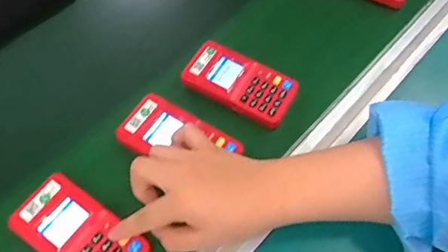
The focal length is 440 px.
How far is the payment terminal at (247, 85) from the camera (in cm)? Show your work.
Opposite edges: (192, 58), (289, 107)
Real size ≈ 12.3 cm
Apparent size = √((289 - 192)² + (107 - 58)²) = 109 px
Distance = focal length · real size / apparent size = 440 · 12.3 / 109 = 49.7 cm
